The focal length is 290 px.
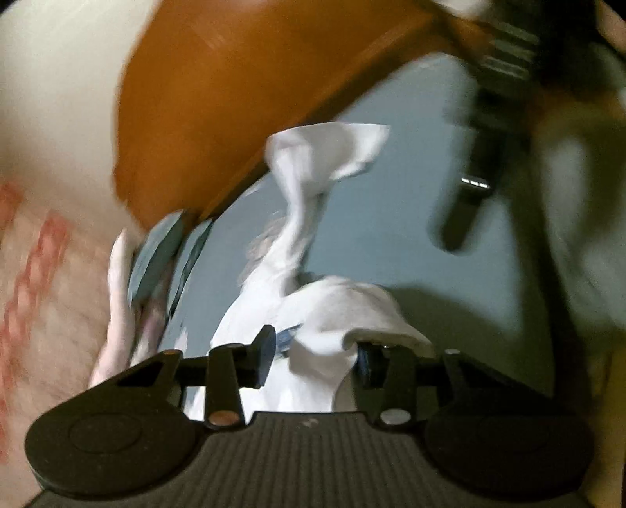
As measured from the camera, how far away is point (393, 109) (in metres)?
0.437

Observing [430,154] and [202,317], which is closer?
[430,154]

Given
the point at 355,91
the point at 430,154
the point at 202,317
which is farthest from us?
the point at 202,317

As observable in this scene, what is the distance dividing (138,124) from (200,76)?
0.421m

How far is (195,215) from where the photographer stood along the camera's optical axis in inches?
48.27

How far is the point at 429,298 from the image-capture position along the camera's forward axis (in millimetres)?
225

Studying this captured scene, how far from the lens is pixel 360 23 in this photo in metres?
0.413

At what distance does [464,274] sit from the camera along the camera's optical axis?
0.673 feet

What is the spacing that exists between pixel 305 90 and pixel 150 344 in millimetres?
1019

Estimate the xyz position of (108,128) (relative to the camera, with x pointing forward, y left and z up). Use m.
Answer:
(1.081, 0.955, 0.659)

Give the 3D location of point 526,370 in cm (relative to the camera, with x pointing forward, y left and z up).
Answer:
(13.3, -13.8, -6.7)

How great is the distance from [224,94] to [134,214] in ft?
3.953

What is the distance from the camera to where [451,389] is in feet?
0.220

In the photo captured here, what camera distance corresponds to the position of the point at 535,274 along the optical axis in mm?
154

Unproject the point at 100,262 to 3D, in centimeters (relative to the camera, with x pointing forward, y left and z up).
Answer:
(209.8, 177.0, 0.2)

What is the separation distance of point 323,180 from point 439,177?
202 millimetres

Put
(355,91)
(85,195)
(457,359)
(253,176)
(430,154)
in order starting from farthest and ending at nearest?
(85,195) → (253,176) → (355,91) → (430,154) → (457,359)

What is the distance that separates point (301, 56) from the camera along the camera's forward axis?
0.516 m

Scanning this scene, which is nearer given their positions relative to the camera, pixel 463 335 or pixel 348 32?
pixel 463 335

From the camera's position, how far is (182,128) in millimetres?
831

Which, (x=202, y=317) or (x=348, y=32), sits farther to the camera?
(x=202, y=317)

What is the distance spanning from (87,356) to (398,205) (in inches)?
102.18

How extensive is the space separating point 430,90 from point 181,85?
0.687 m
